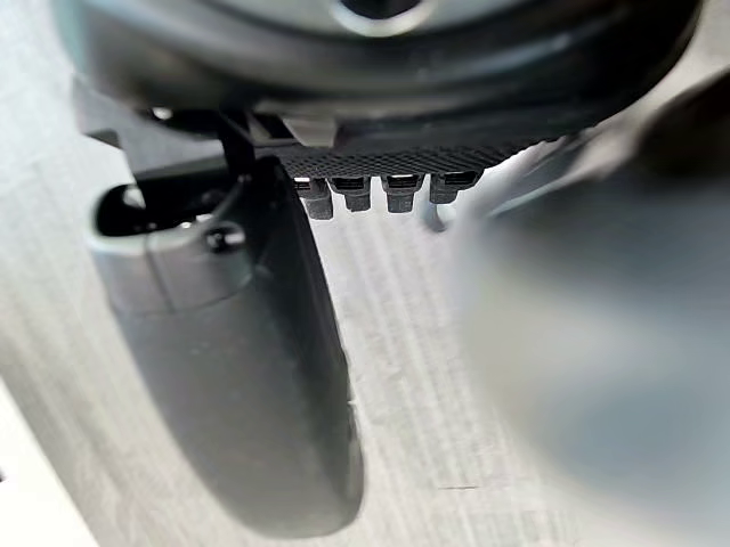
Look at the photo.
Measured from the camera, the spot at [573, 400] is 0.169 m away.
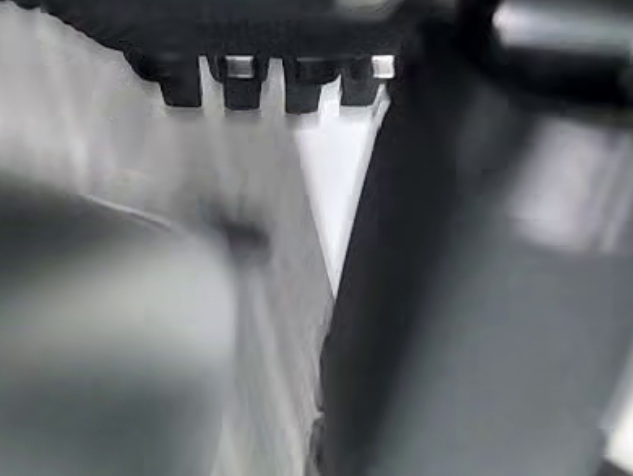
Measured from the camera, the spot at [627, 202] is 0.040 m away.
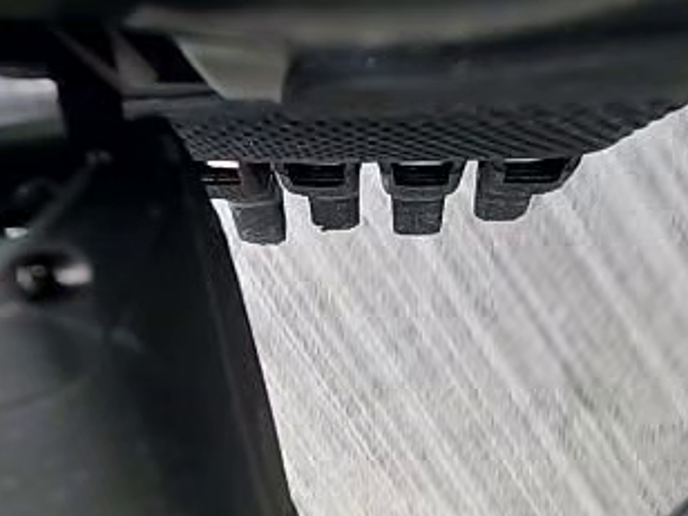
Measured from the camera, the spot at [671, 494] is 0.566 m away.
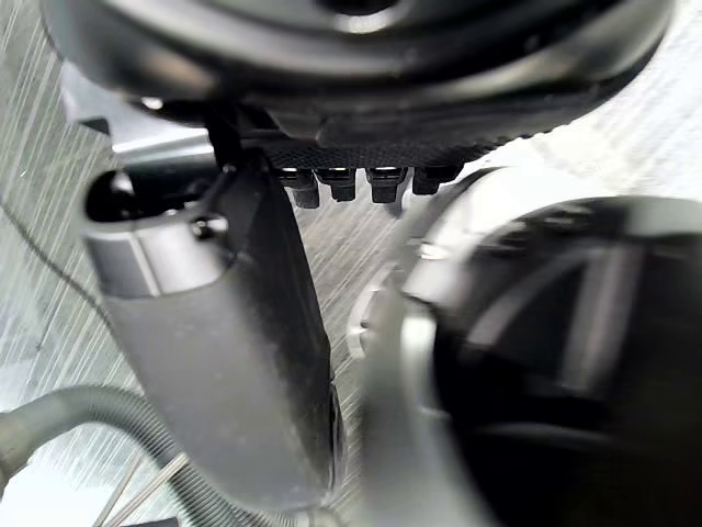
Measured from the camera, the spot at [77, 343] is 0.861 m away.
